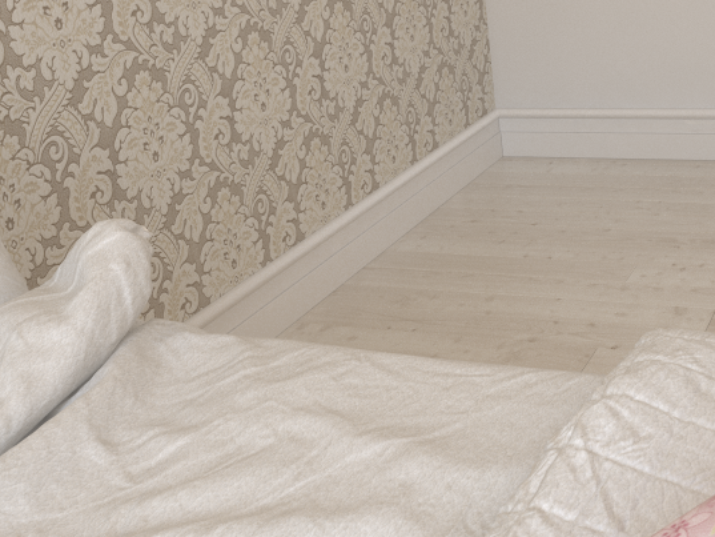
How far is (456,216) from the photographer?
3236mm

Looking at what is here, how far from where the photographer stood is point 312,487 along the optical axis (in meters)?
1.09

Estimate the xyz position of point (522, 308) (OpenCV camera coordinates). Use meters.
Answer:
(0.36, 0.09, 2.59)

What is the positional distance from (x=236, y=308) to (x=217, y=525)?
1488 mm

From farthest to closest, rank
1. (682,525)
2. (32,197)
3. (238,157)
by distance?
(238,157), (32,197), (682,525)

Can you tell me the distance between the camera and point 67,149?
2.05 meters

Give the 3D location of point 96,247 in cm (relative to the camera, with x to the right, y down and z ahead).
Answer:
(-29, -3, 138)

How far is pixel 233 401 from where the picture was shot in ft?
4.09

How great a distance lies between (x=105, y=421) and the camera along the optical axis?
3.96 ft

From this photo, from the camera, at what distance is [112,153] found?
84.6 inches

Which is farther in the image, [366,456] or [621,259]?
[621,259]

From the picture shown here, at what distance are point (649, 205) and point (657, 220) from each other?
0.40 ft

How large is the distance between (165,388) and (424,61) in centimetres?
207

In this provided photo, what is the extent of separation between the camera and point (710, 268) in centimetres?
265

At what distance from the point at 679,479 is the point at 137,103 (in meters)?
1.50

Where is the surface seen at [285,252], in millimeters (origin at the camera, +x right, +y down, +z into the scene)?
(-158, -38, 2669)

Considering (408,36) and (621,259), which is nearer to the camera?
(621,259)

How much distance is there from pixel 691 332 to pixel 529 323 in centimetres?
135

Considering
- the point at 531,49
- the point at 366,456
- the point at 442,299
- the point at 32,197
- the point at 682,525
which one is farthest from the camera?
the point at 531,49

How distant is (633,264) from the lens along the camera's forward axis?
2739mm

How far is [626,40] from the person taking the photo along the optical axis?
11.2ft

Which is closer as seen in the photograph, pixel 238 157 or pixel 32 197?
pixel 32 197

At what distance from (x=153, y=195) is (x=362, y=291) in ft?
2.34
